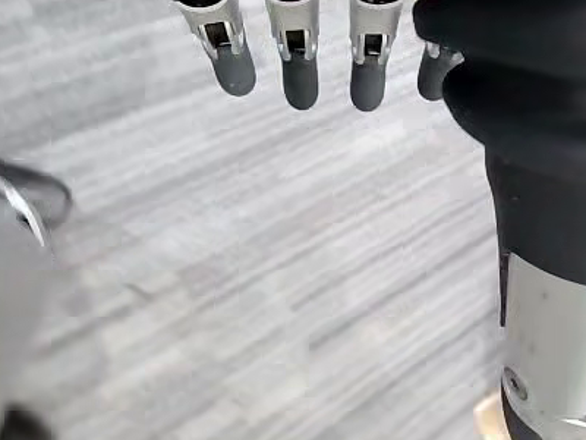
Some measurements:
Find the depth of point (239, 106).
Its depth is about 58.2 cm.
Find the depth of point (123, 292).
Its depth is about 56.2 cm.
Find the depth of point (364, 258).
Its depth is about 67.1 cm.
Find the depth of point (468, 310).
Its depth is about 75.1 cm.
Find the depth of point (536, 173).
Its depth is about 6.2 cm.
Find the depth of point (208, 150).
Its depth is about 57.7 cm.
